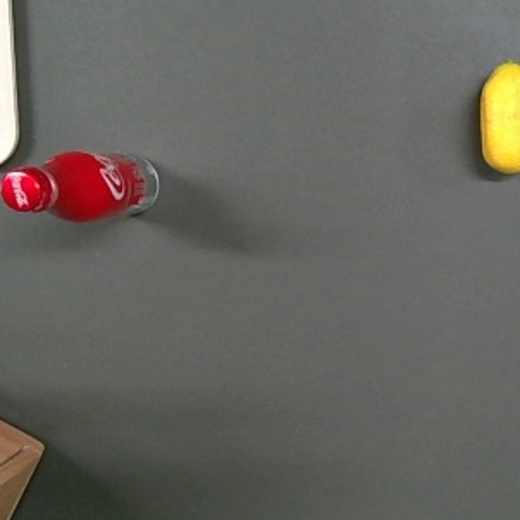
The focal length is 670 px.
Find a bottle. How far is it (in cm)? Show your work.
Position in the image: (81, 185)
Edges: (80, 152), (80, 222)
Apparent span = 222 - 152 = 70 px
True span ≈ 5.1 cm
Distance from the camera = focal length * true span / apparent span = 670 * 5.1 / 70 = 48.8 cm
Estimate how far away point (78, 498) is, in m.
0.648
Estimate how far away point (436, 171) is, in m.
0.573
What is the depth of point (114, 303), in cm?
60.5
